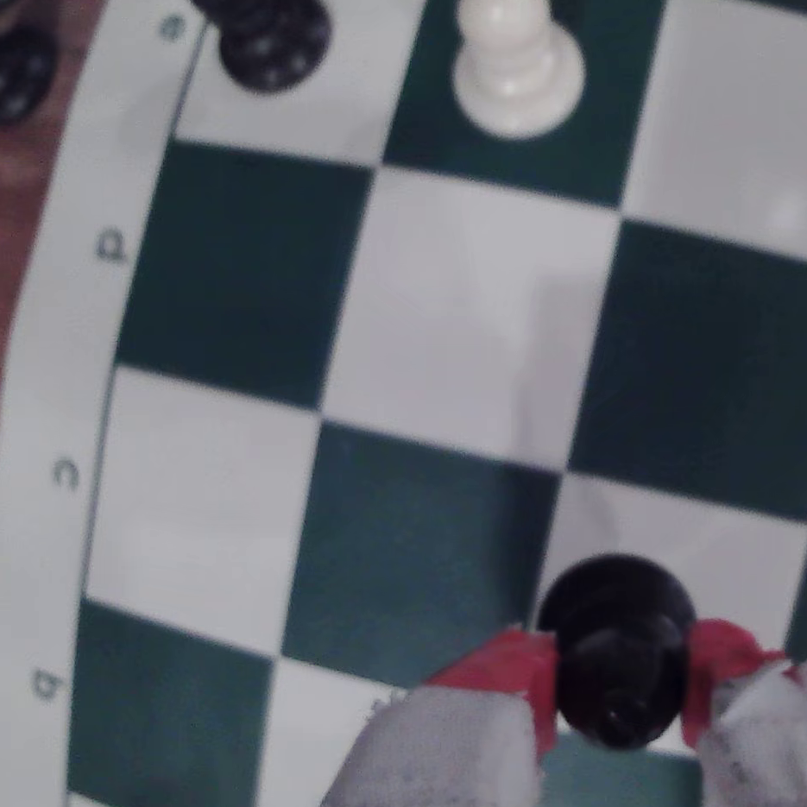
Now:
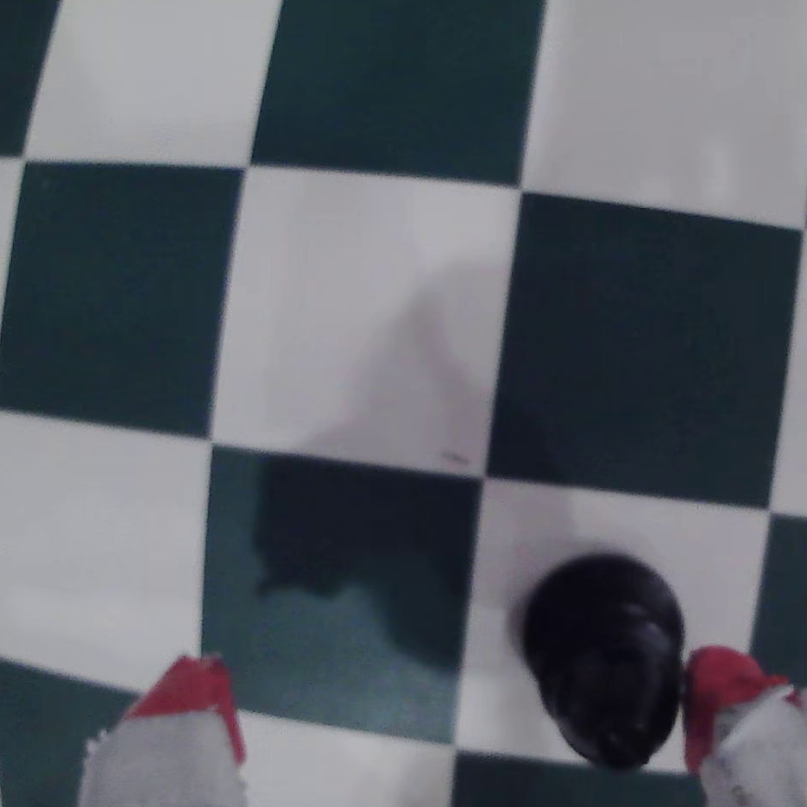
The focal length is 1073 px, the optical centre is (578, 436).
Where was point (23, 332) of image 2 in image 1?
[327, 592]
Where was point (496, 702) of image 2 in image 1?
out of view
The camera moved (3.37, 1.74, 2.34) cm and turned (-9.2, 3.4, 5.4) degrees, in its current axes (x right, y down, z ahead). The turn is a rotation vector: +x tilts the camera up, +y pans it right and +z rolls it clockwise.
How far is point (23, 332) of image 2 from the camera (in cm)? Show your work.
Match in image 1: (327, 592)
Lens distortion: too large to triangulate
Depth by eye ≈ 13.3 cm
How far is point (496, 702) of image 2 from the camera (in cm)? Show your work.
Match in image 1: out of view, so can't triangulate
Depth by eye ≈ 14.2 cm
